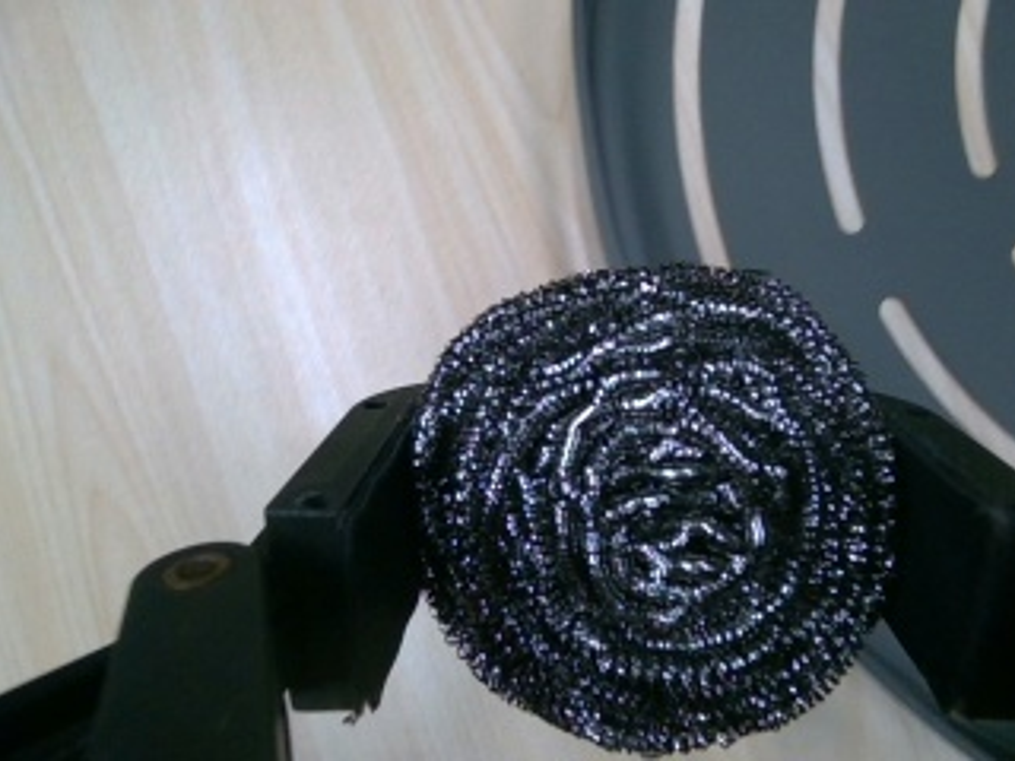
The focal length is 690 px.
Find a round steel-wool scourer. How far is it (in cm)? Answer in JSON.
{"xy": [654, 458], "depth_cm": 6.4}
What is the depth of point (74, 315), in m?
0.207
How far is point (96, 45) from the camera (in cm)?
20.9
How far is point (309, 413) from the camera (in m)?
0.202
